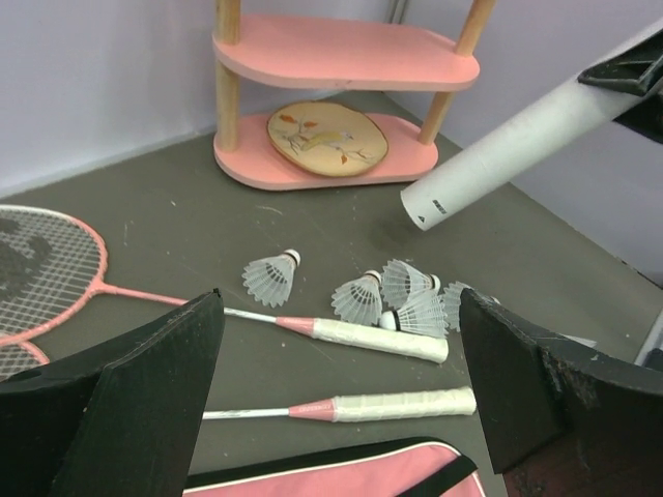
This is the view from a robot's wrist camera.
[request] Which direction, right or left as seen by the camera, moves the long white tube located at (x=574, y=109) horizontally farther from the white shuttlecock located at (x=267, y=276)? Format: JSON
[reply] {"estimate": "right"}
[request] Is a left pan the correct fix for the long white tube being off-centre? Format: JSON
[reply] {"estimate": "no"}
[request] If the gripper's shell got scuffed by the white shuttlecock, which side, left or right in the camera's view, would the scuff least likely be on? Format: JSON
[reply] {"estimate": "right"}
